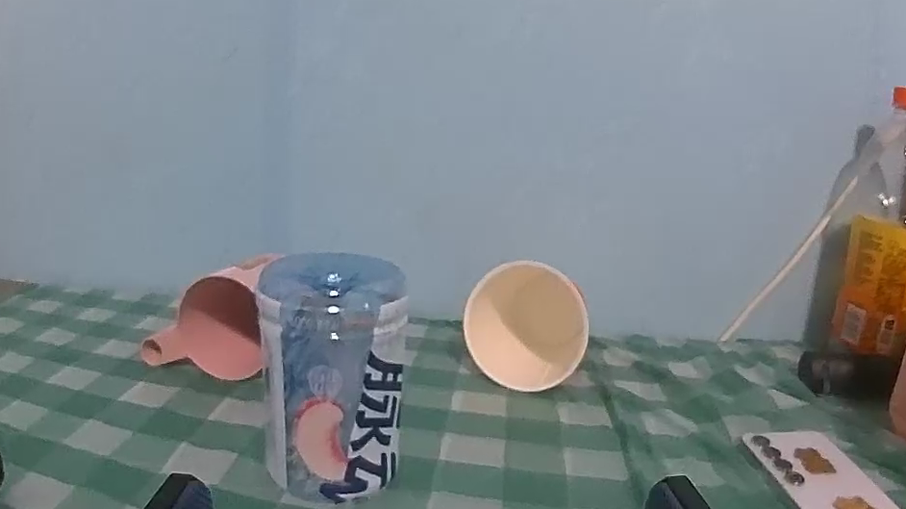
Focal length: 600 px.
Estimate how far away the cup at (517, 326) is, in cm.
41.8
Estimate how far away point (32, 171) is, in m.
0.521
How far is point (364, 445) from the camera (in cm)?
26.6
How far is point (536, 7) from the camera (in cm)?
43.9
